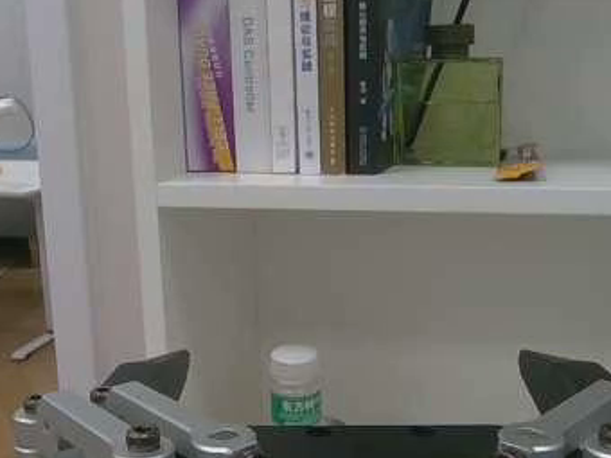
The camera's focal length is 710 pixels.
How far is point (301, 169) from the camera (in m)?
0.56
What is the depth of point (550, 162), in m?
0.62
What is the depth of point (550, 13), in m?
0.68
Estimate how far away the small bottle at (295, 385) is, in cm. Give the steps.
Physical size: about 4.0 cm
Edge pixels: (270, 385), (320, 385)
Apparent size = 320 - 270 = 50 px
Depth = focal length * physical size / apparent size = 710 * 4.0 / 50 = 56.8 cm
